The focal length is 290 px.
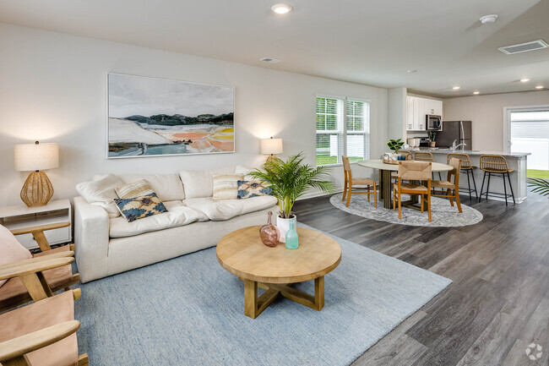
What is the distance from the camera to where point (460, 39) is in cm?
369

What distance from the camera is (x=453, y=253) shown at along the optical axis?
325cm

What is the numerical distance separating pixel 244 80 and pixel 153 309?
3827 millimetres

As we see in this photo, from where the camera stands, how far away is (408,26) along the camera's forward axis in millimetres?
3264

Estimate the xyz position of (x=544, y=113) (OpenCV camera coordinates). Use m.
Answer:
(7.56, -1.94, 8.13)

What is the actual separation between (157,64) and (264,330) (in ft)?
12.1

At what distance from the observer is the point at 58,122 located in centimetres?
341

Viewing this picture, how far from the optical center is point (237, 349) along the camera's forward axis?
181cm

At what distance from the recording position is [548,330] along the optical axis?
1.95 m

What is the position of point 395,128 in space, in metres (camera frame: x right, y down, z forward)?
(3.13, -1.40, 7.50)

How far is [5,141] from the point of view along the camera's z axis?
3141 millimetres

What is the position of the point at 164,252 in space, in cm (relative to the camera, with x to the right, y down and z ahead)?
(-116, 73, 305)

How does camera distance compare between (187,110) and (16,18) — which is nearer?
(16,18)

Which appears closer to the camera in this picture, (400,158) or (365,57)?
(365,57)

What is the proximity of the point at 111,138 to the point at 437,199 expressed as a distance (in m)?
5.82

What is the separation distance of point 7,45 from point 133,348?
3.43 metres

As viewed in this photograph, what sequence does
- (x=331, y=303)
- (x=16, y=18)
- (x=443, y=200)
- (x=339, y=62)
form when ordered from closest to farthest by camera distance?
(x=331, y=303) < (x=16, y=18) < (x=339, y=62) < (x=443, y=200)

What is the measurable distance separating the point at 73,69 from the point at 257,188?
2646mm

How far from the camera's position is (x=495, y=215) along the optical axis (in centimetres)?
473

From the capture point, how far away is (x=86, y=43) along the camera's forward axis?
352 cm

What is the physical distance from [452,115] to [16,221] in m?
10.9

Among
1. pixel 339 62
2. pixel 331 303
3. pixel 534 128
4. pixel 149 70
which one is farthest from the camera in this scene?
pixel 534 128

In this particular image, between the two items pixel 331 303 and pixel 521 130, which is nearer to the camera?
pixel 331 303
